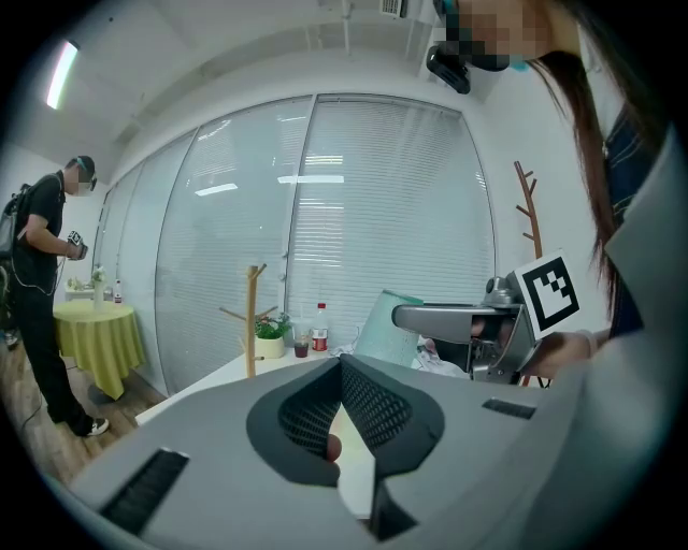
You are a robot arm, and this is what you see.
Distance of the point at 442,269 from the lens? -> It's about 713 millimeters away.
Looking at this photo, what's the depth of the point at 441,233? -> The camera is 721 millimeters from the point at 441,233.
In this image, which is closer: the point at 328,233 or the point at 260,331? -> That's the point at 260,331.
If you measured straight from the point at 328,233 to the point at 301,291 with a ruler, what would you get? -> About 297 millimeters.
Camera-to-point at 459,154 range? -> It's about 740 millimeters away.
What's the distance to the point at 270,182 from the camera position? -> It's roughly 758 millimeters from the lens.
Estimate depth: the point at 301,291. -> About 731 millimeters.
